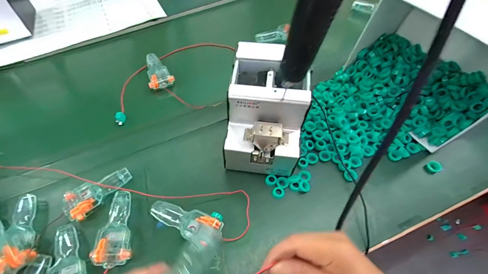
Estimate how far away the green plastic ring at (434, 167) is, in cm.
44.7
